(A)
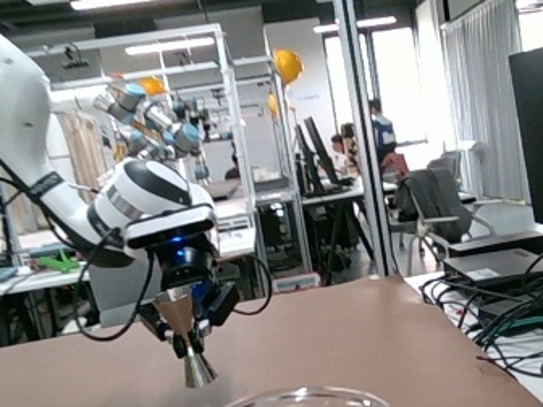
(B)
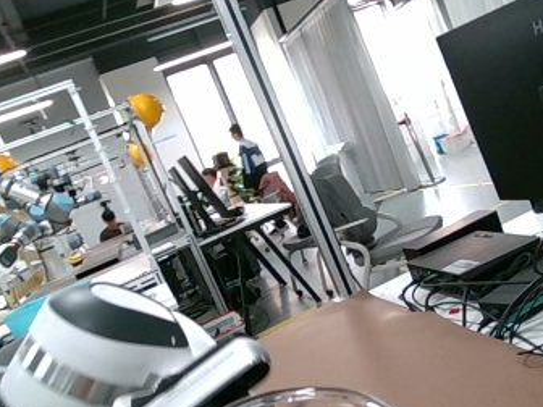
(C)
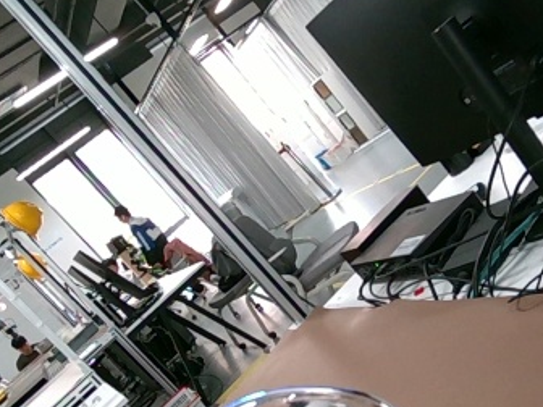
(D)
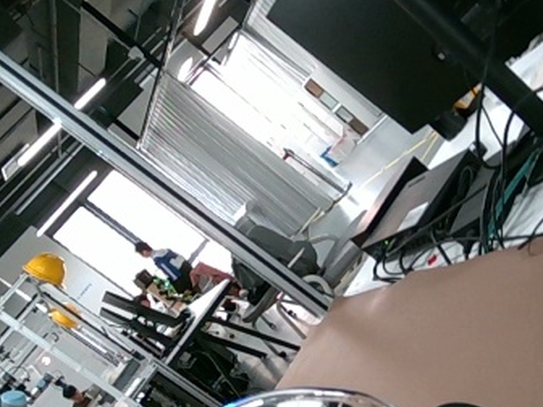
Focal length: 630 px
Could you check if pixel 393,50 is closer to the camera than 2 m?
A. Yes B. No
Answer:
A
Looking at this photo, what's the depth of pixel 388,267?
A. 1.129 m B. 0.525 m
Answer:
A
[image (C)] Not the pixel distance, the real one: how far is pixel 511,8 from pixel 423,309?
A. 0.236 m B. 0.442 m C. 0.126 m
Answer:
B
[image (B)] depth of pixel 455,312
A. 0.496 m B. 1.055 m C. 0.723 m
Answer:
B
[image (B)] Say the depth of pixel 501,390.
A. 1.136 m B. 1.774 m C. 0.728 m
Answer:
C
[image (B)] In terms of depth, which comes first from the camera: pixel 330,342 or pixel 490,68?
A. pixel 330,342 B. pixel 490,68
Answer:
B
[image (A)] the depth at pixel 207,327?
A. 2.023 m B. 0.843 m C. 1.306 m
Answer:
B
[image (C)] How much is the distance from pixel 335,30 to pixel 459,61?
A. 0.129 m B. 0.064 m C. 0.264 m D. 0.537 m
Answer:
C
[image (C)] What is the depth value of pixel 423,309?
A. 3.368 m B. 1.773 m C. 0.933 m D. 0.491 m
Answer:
C
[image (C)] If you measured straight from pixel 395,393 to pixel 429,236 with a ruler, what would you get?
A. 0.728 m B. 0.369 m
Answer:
B
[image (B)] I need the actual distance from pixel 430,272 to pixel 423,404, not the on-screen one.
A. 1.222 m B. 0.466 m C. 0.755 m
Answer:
B
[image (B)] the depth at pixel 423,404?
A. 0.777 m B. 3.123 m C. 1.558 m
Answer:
A
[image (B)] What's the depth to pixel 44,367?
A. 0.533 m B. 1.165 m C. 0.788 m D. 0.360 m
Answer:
D
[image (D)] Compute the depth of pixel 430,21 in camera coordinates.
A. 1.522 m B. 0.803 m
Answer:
B
